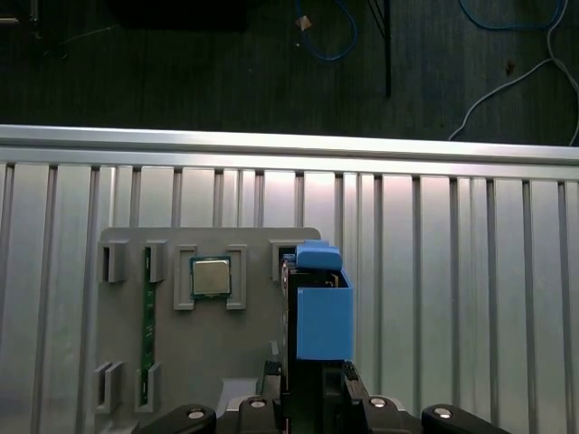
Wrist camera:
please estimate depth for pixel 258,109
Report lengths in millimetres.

I'd estimate 1177 millimetres.

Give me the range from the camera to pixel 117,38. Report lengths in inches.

Around 45.9 inches.

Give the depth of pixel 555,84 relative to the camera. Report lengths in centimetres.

Its depth is about 127.1 centimetres.

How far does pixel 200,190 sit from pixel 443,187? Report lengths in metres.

About 0.245 metres.

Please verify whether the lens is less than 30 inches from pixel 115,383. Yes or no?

yes

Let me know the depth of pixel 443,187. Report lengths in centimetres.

I'd estimate 36.5 centimetres.

